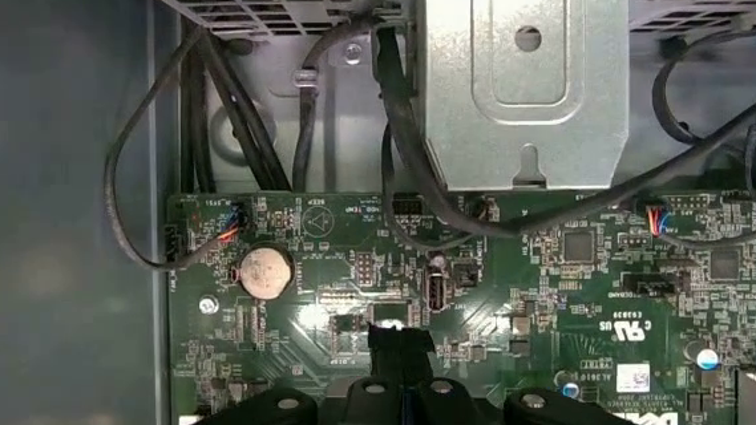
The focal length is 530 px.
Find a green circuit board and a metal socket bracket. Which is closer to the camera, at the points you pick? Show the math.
Green circuit board: pixel (586, 308), depth ≈ 21.0 cm
Metal socket bracket: pixel (524, 43), depth ≈ 12.6 cm
Comparison: 12.6 < 21.0
Answer: metal socket bracket
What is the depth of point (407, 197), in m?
0.208
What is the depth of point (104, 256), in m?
0.168
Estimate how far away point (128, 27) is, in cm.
18.5
